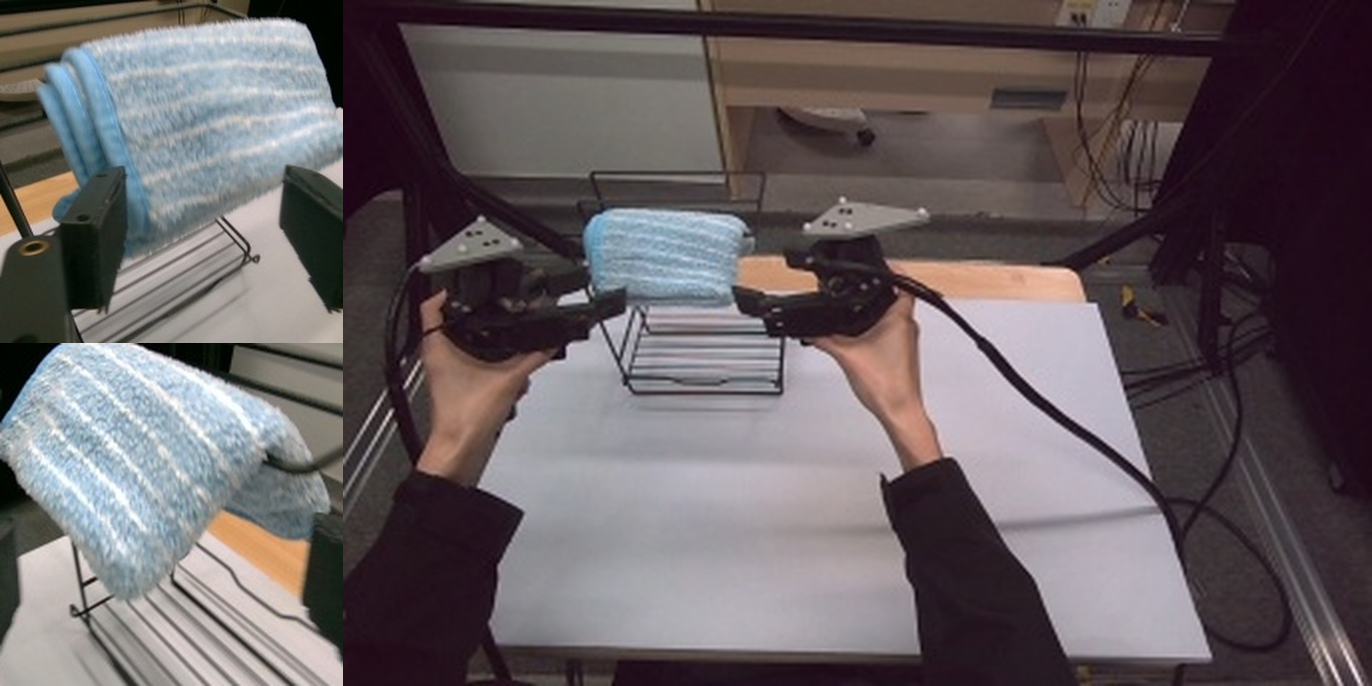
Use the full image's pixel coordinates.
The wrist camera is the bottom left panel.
Order pixel (300,675) and pixel (148,601) by distance to the camera: which is closest?
Pixel (300,675).
Is pixel (319,654) less than 300 mm out from the lens? (yes/no)
No.
Hey, which is nearer the camera, pixel (4,665) or pixel (190,603)?
Pixel (4,665).
how far away is pixel (184,579) from the camera in this shot
[millimetres]
Approximately 474 mm.
